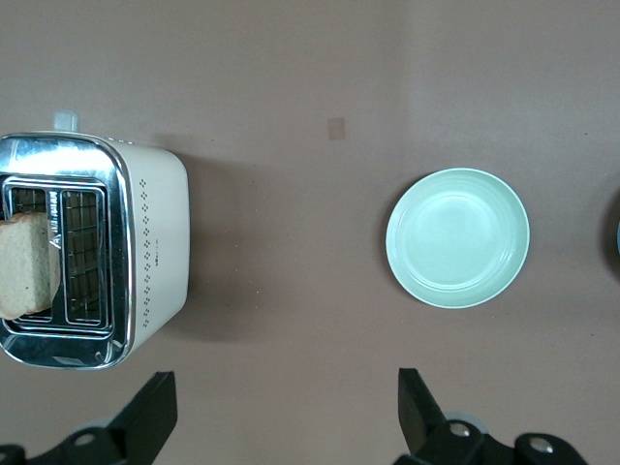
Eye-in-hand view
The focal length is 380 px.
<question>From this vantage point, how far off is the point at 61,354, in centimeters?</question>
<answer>about 39.8 centimeters</answer>
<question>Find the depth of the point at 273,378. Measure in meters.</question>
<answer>about 0.586 meters</answer>
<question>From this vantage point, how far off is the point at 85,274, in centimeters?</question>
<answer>about 40.0 centimeters</answer>
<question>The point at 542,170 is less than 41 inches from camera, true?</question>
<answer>yes</answer>
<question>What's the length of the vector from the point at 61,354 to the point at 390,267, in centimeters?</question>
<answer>about 40.8 centimeters</answer>
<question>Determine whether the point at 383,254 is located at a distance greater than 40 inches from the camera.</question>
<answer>no</answer>
